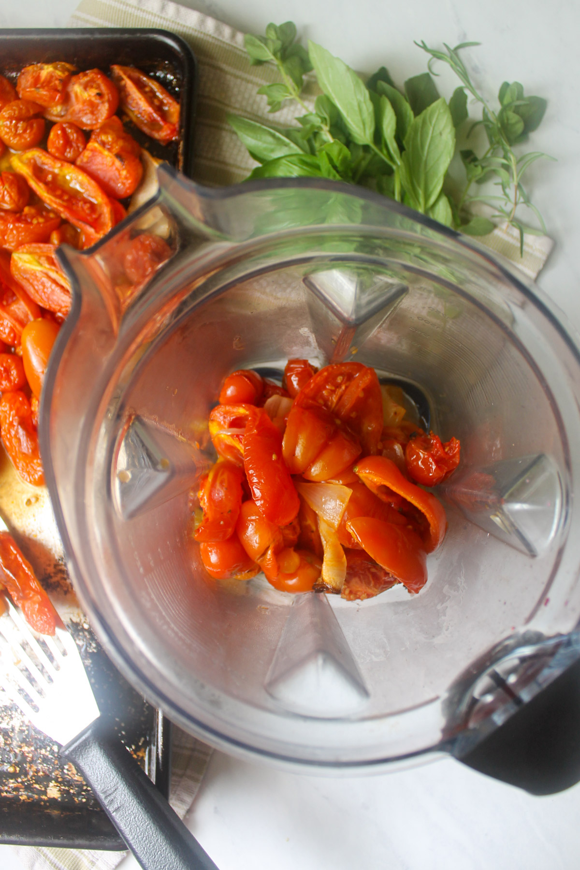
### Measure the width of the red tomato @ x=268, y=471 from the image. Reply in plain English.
That'd be about 20 mm.

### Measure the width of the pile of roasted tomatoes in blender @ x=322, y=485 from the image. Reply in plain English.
That'd be about 120 mm.

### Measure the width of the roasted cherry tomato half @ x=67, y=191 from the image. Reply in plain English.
That'd be about 32 mm.

